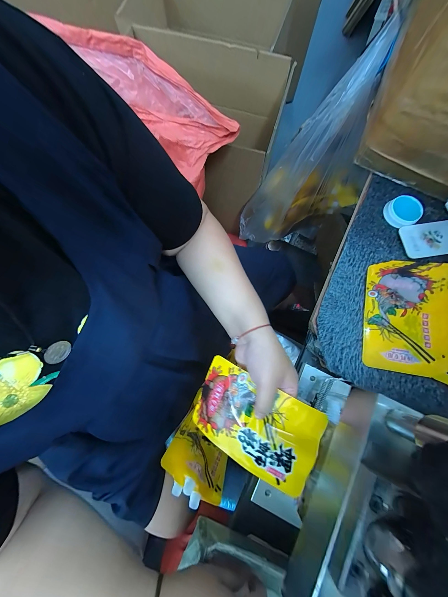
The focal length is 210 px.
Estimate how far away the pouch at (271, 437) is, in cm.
30.3
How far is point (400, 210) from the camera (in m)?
0.388
